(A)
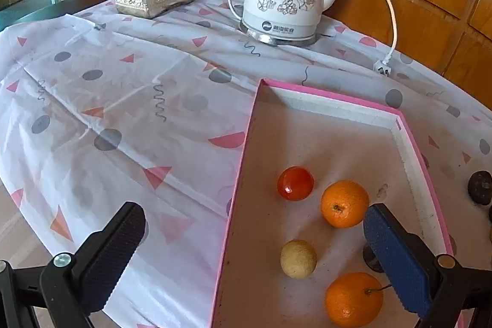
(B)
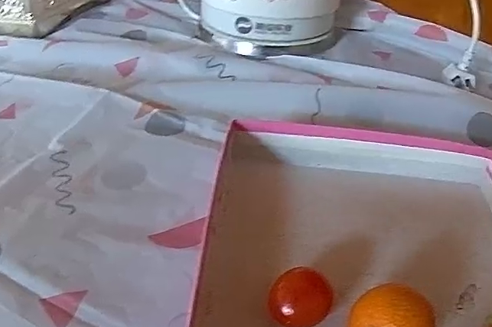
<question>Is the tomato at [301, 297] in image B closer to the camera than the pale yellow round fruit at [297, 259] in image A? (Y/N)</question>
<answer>N</answer>
